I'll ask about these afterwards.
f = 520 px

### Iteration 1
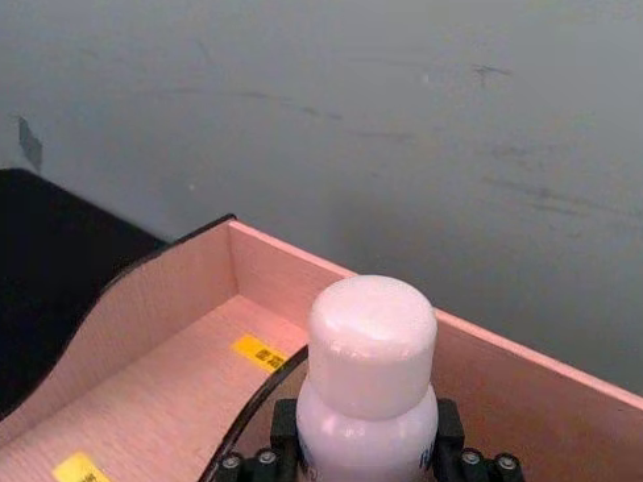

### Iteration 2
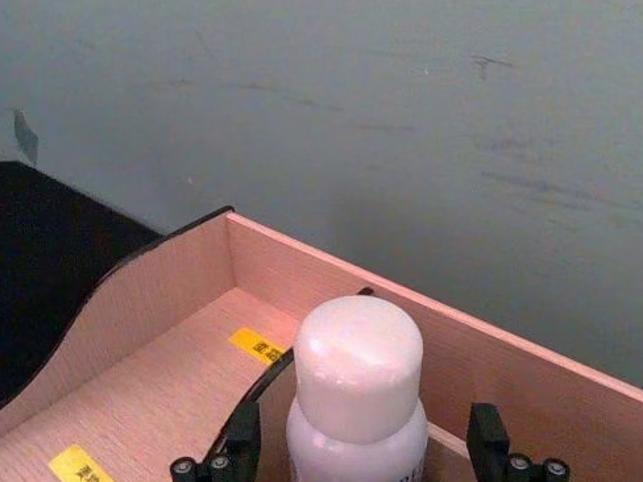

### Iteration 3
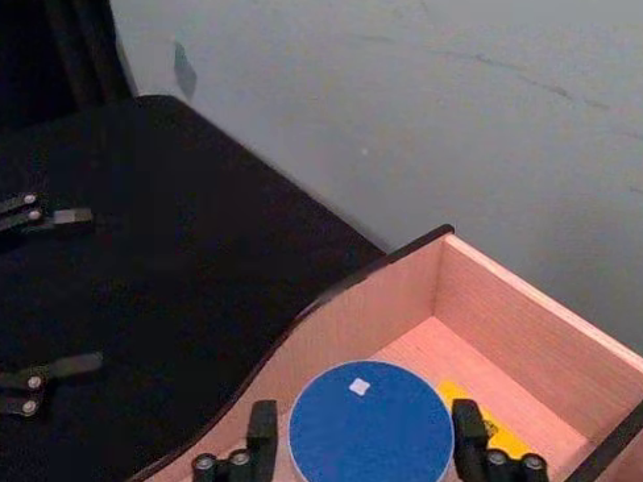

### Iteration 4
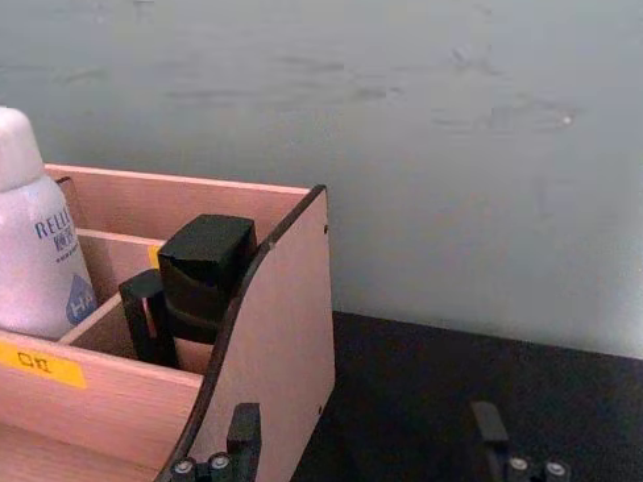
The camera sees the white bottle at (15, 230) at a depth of 215mm.
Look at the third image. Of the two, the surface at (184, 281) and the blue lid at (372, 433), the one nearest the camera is the blue lid at (372, 433).
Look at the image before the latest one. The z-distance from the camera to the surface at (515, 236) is 328mm.
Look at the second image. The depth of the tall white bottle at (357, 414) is 135mm.
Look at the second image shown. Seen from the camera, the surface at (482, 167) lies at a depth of 291mm.
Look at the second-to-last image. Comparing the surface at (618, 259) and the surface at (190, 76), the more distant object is the surface at (190, 76).
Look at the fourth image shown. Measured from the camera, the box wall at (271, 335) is 227mm away.
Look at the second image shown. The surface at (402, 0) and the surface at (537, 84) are 86mm apart.
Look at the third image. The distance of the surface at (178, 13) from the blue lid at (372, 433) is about 582mm.
